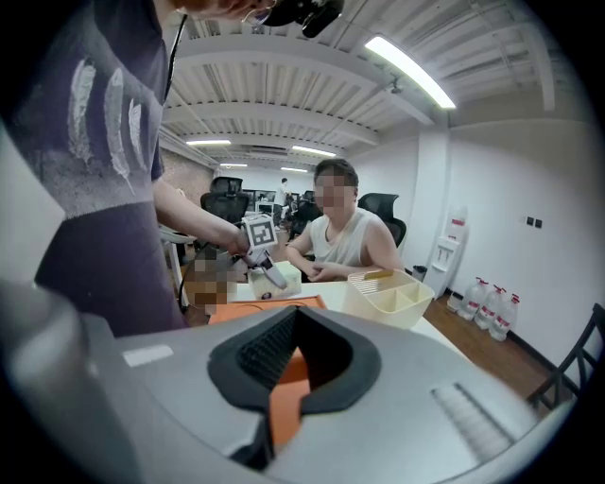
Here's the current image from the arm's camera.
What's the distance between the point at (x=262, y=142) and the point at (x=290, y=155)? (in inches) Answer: 42.3
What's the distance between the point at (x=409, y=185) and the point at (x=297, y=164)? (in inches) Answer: 138.0
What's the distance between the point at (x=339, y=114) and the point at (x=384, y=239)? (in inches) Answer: 123.1
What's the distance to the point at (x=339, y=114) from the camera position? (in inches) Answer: 90.1
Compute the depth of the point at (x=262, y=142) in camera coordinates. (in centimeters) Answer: 349.2
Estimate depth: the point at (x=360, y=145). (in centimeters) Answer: 333.4
